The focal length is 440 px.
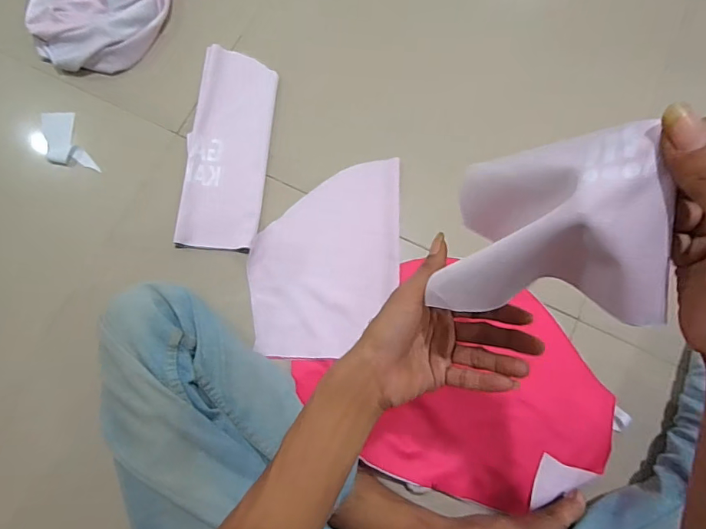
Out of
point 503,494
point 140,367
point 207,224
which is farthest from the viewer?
point 207,224

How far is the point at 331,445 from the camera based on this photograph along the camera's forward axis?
32.8cm

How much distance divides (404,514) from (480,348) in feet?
0.74

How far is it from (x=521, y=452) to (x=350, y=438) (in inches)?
11.82

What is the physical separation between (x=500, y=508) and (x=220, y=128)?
60.0 centimetres

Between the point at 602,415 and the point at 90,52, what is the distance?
83.9 cm

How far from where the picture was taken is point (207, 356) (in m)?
0.45

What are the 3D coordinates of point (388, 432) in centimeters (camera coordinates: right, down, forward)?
(4.0, 19.5, 51.0)

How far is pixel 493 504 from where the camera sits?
1.666 ft

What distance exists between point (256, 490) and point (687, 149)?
1.103 ft

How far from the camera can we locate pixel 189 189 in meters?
0.58

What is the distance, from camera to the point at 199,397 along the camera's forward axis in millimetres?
430

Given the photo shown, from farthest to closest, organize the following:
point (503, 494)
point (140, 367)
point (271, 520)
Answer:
point (503, 494) > point (140, 367) > point (271, 520)

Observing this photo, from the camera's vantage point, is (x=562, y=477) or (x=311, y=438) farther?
(x=562, y=477)

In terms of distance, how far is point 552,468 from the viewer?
528 mm

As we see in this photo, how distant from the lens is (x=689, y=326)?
0.784 ft

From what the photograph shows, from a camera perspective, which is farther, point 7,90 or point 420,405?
point 7,90

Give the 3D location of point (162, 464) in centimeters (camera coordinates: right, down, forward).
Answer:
(-18.2, 19.0, 40.4)

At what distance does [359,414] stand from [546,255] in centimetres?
17.9

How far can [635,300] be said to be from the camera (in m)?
0.23

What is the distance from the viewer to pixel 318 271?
567 millimetres

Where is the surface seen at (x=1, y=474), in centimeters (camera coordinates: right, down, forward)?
(-42.7, 25.5, 50.4)

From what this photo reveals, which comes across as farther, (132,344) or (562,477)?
(562,477)
